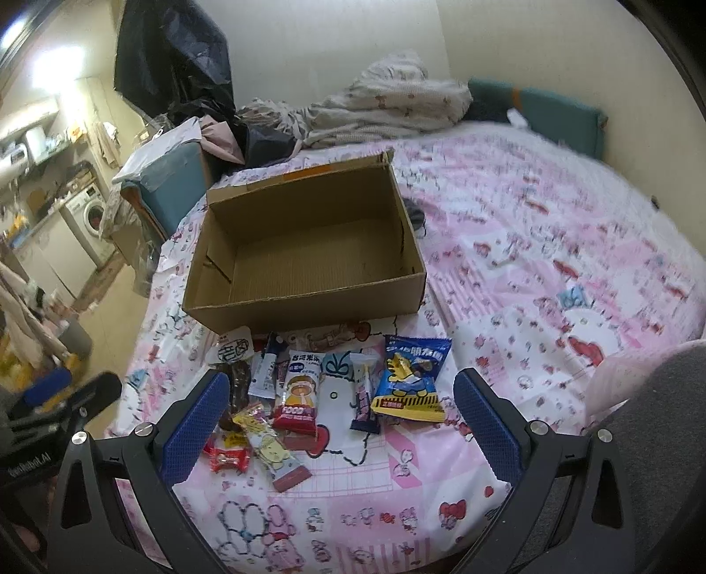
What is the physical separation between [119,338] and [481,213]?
5.632 ft

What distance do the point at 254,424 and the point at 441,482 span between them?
0.610ft

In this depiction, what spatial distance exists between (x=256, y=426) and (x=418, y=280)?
21.9 cm

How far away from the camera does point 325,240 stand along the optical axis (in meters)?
0.423

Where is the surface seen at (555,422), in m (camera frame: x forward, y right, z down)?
(0.181, 0.208, 0.125)

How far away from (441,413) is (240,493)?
0.705 ft

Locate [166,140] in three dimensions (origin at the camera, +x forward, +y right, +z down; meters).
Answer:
(0.817, -0.727, -0.635)

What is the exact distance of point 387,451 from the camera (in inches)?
8.66

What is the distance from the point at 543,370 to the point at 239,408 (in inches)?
13.13

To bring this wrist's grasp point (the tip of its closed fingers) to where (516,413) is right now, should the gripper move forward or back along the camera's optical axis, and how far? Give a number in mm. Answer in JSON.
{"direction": "back", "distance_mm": 61}

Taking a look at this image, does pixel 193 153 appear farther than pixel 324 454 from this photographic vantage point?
Yes

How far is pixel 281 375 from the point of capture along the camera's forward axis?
291mm

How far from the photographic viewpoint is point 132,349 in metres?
1.060

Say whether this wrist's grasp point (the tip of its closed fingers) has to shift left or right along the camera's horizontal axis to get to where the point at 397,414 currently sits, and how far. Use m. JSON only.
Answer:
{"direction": "right", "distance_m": 0.048}

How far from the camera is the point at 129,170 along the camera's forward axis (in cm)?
73.9

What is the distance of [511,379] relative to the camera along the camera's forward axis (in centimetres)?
23.7

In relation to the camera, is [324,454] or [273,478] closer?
[273,478]

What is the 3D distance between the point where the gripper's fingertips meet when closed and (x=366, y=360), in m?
0.163

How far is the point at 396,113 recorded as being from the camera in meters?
0.907

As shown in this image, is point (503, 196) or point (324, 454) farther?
point (503, 196)

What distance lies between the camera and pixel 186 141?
0.778 metres

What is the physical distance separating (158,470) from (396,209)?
1.208 ft

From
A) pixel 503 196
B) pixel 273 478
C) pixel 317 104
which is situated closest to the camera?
pixel 273 478

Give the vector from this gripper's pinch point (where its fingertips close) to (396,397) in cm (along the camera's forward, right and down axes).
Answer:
(10.0, 4.8, 5.6)

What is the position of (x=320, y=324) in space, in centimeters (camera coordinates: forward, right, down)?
(34.2, -2.7, 3.8)

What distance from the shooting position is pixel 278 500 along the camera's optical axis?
7.70 inches

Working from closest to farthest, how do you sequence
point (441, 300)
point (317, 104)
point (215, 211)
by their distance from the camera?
point (441, 300), point (215, 211), point (317, 104)
